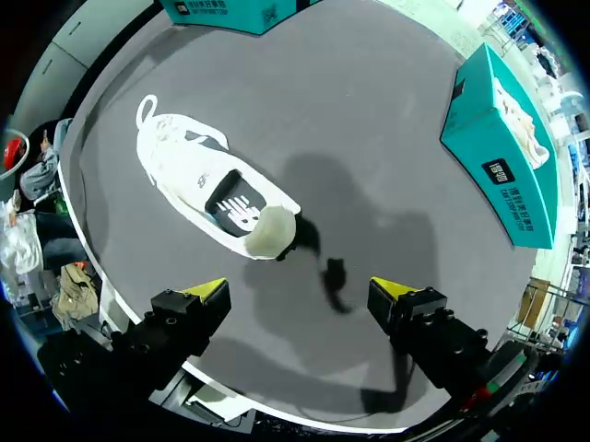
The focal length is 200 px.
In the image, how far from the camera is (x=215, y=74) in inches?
10.54

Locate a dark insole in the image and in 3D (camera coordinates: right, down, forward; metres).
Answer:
(231,210), at (-0.077, -0.002, 0.215)

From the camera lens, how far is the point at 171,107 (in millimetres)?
266

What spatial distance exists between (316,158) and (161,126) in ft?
0.754

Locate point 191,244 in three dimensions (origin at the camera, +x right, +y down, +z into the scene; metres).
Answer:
(-0.161, 0.049, 0.258)

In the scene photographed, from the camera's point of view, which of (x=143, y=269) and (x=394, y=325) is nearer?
(x=394, y=325)

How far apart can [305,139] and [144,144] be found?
0.238m

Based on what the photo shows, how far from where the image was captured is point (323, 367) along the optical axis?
25.0 centimetres

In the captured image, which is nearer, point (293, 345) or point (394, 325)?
point (394, 325)

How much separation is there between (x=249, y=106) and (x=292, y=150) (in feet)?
0.341

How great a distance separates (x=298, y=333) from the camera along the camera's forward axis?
0.253 metres

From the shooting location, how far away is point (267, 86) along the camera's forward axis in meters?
0.266

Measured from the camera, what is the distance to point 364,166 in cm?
26.1

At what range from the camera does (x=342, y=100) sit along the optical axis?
265 millimetres

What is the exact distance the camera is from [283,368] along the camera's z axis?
9.86 inches

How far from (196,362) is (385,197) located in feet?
1.459

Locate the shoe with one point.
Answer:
[207, 180]

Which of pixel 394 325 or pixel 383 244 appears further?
pixel 383 244

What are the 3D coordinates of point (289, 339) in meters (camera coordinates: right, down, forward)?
(-0.015, 0.195, 0.252)
